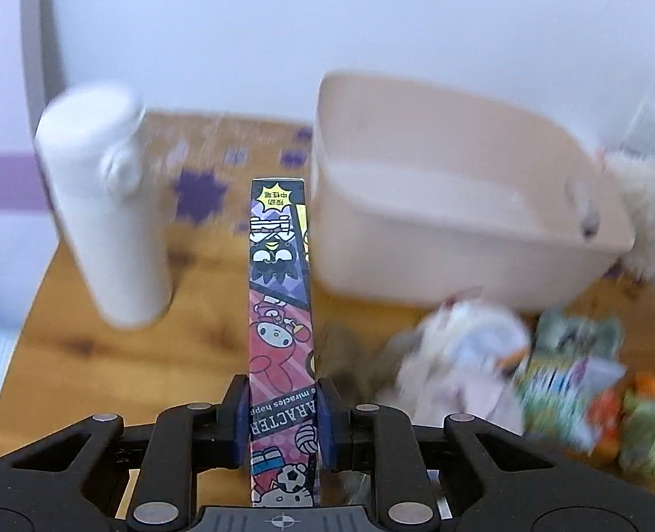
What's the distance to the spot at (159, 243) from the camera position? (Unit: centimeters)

26.6 cm

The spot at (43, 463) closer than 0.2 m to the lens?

yes

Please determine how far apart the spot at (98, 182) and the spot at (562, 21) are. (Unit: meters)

0.559 m

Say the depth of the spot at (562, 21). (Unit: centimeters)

43.1 cm

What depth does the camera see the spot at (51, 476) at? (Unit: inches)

2.3 in

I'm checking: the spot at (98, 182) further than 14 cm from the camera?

yes

